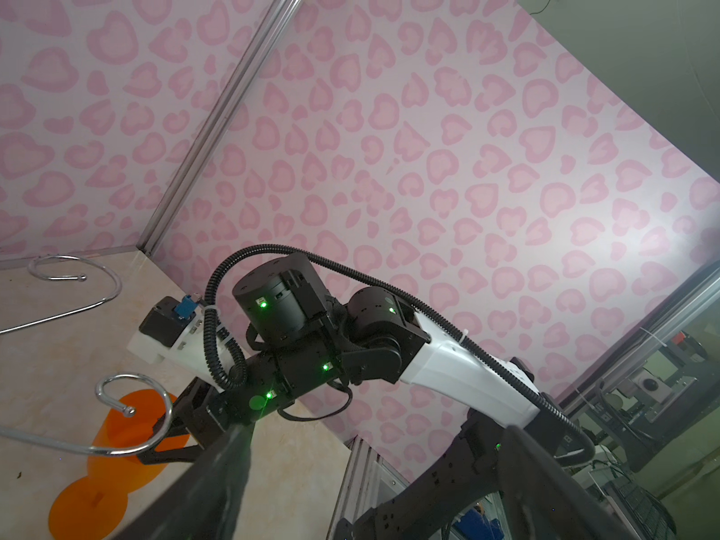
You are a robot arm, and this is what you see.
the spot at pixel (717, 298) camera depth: 56.6 cm.
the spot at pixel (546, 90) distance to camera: 61.3 cm.
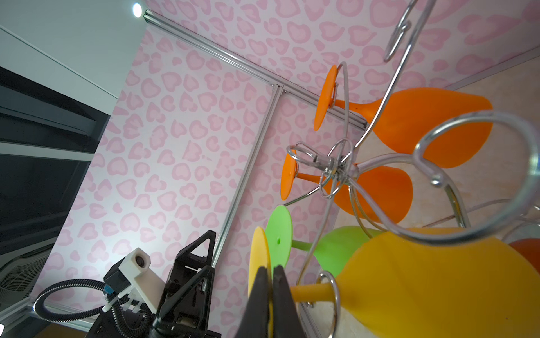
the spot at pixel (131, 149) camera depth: 72.3 cm.
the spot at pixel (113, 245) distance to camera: 70.3 cm.
